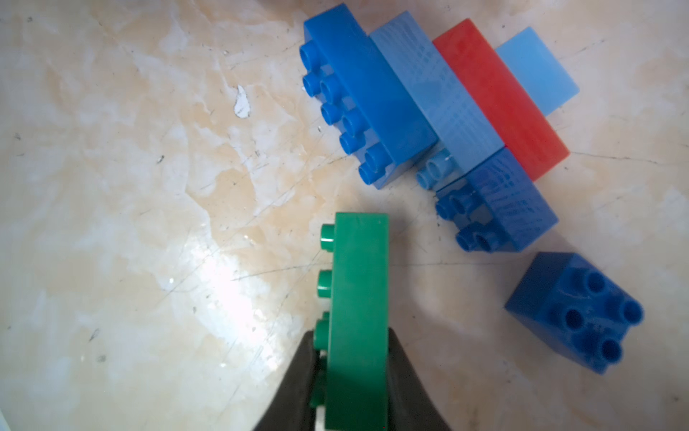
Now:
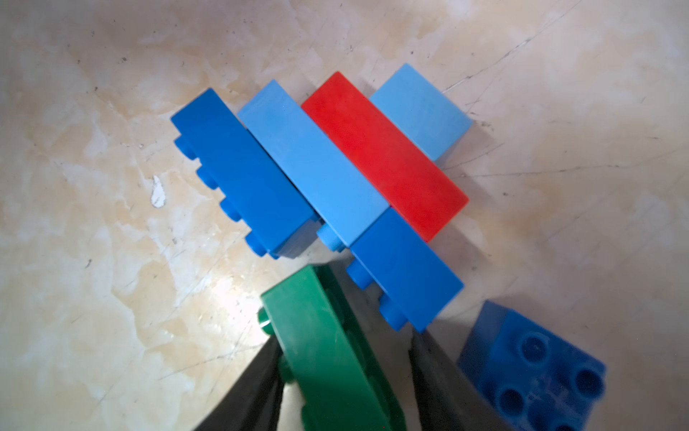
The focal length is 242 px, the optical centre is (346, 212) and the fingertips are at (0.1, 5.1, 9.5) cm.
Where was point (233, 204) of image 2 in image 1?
[363, 114]
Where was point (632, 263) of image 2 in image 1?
[653, 240]
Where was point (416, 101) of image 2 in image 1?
[535, 62]
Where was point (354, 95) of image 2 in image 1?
[482, 43]
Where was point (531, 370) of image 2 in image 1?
[592, 298]
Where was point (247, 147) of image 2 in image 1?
[377, 69]
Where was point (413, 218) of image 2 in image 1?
[522, 160]
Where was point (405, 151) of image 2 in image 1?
[523, 101]
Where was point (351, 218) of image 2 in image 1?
[474, 148]
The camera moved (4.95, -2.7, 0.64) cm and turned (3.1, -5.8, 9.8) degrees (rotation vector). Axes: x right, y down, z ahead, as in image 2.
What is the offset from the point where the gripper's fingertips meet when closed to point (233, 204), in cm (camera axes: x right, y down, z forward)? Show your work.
In image 1: (363, 114)
Lens distortion: small
Corrected for the turn = (363, 114) rotated by (-3.1, 5.8, -9.8) degrees = (371, 125)
Parallax in x = 371 - 233 = 138 px
Pixels from centre = 371 - 346 = 25 px
Depth = (focal length * move right - pixels from centre * move ahead) / parallax = (242 * 4.95 - 25 * 0.64) / 138 = (1197.9 - 16) / 138 = 1181.9 / 138 = 8.6 cm
Right of the camera = (x - centre x) * depth / focal length = (233 - 346) * 8.6 / 242 = -4.0 cm
Down from the camera = (y - centre y) * depth / focal length = (204 - 212) * 8.6 / 242 = -0.3 cm
Offset = (right, down, depth) - fingertips = (-4.0, -0.3, 8.6) - (0.1, 5.1, 9.5) = (-4.1, -5.4, -0.9) cm
Would the fingertips close on that exact spot? no
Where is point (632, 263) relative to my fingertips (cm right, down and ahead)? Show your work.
In image 1: (653, 240)
Lens distortion: small
Corrected for the turn = (653, 240) rotated by (-3.1, 5.8, -9.8) degrees = (729, 195)
Parallax in x = 729 - 632 = 97 px
Pixels from centre = 729 - 346 = 383 px
Depth = (focal length * move right - pixels from centre * move ahead) / parallax = (242 * 4.95 - 383 * 0.64) / 97 = (1197.9 - 245.12) / 97 = 952.78 / 97 = 9.8 cm
Right of the camera = (x - centre x) * depth / focal length = (632 - 346) * 9.8 / 242 = 11.6 cm
Down from the camera = (y - centre y) * depth / focal length = (263 - 212) * 9.8 / 242 = 2.1 cm
Offset = (right, down, depth) - fingertips = (11.6, 2.1, 9.8) - (0.1, 5.1, 9.5) = (11.5, -3.0, 0.3) cm
Would the fingertips close on that exact spot? no
